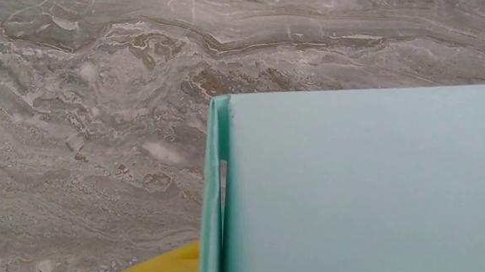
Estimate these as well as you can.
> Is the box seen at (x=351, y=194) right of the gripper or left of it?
right
